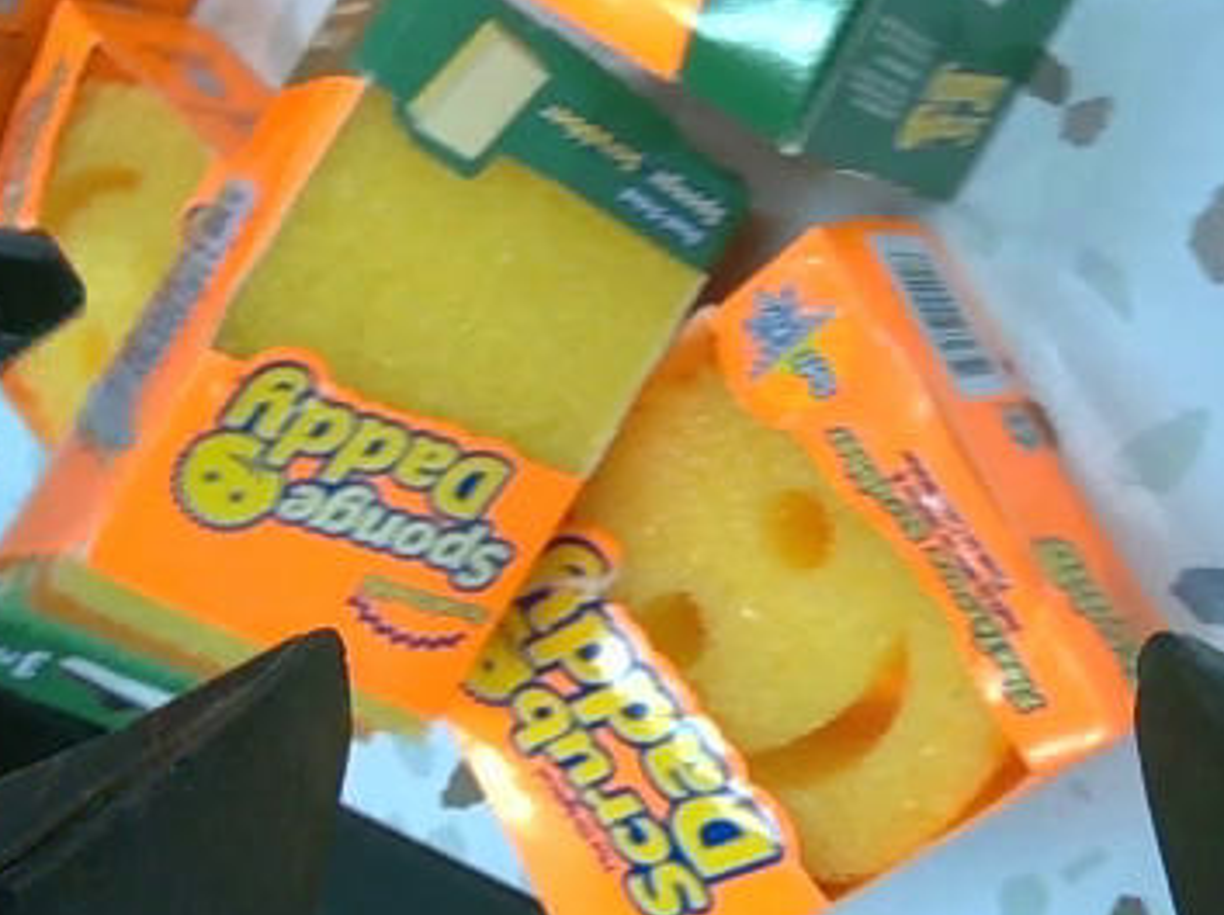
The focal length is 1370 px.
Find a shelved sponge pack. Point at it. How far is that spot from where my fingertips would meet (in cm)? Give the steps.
Where the fingertips would meet: pixel (739, 671), depth: about 14.9 cm
Shelved sponge pack: pixel (421, 303), depth: about 22.7 cm
Ahead = object depth - fingertip depth = 22.7 - 14.9 = 7.8 cm
Right of the fingertips: about -5.4 cm
Down from the fingertips: about -5.2 cm
Total distance = sqrt(ahead^2 + right^2 + down^2) = sqrt(7.8^2 + (-5.4)^2 + (-5.2)^2) = 10.8 cm
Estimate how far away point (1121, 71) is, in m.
0.248
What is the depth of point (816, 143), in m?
0.206
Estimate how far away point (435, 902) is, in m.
0.361
